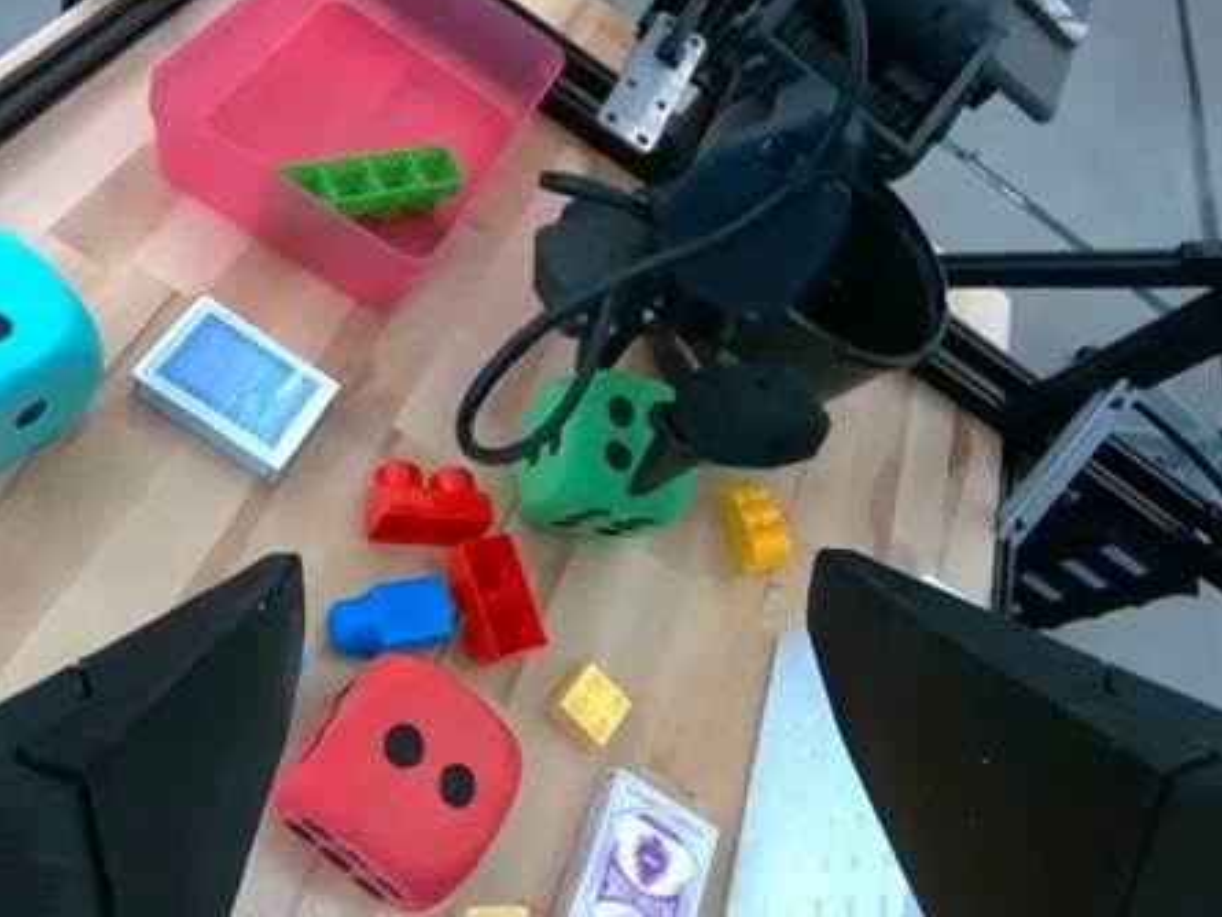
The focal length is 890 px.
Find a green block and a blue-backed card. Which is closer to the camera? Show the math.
Green block: at (377, 177), depth ≈ 55.6 cm
Blue-backed card: at (234, 380), depth ≈ 47.5 cm
Depths: 47.5 < 55.6
Answer: blue-backed card
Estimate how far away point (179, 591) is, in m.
0.43
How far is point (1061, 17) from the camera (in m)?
1.06
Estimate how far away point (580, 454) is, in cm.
48.0
